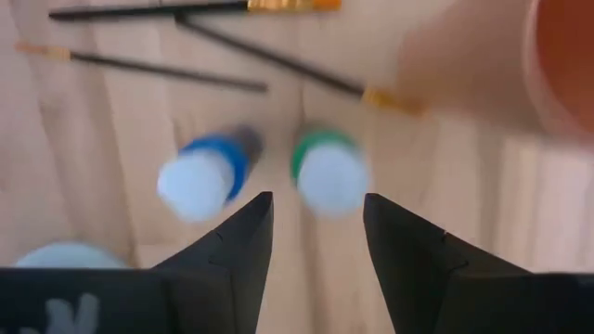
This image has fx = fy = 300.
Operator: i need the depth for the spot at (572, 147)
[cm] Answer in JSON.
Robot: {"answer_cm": 21.1}
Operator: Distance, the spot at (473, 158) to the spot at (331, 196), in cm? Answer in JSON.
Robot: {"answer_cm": 15.0}
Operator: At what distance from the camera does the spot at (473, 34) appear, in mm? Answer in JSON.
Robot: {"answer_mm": 195}
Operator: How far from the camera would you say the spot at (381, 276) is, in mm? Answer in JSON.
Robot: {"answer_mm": 89}
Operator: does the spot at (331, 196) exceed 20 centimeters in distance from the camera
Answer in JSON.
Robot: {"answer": false}
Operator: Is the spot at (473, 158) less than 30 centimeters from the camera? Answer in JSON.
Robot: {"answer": true}
